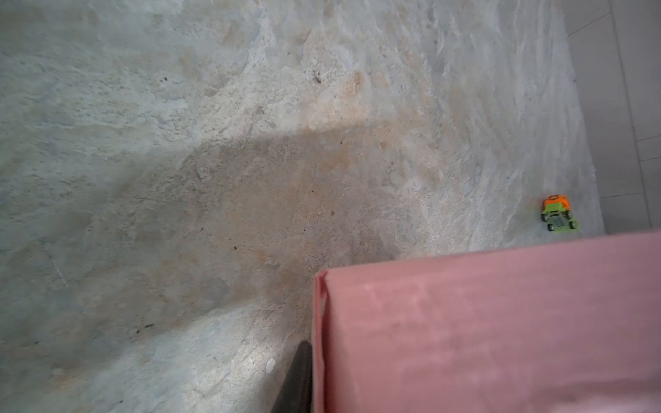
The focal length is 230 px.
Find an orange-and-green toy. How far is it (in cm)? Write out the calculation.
Pixel: (556, 207)
Endpoints: (550, 196), (563, 230)
Apparent span = √((563 - 550)² + (230 - 196)²) = 36 px
Actual span ≈ 5.3 cm
Depth = focal length · actual span / apparent span = 230 · 5.3 / 36 = 33.9 cm
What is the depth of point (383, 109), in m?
0.233
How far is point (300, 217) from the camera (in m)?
0.186
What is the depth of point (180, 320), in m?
0.146
